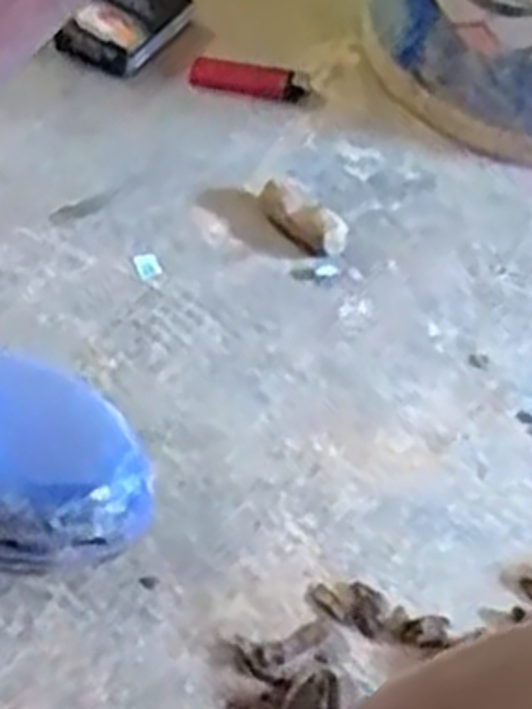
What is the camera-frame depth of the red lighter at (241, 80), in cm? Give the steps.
Edge pixels: (189, 69), (310, 90)
Actual size across the line of sight ≈ 8.4 cm
Size in the image = √((310 - 189)² + (90 - 69)²) = 123 px
Focal length ≈ 1270 px
Depth = focal length × actual size / size in the image = 1270 × 8.4 / 123 = 86.7 cm
